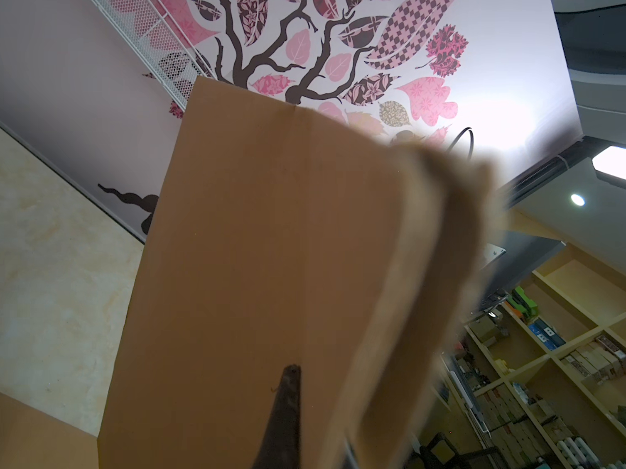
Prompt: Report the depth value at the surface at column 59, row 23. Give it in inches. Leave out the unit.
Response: 18.0

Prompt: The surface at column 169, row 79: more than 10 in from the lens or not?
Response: Yes

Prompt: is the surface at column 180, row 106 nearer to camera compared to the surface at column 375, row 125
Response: Yes

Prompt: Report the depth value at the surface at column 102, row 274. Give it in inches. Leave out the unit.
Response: 18.9

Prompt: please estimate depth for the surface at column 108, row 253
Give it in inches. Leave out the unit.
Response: 20.2

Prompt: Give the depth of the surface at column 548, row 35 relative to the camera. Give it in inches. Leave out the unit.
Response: 22.3

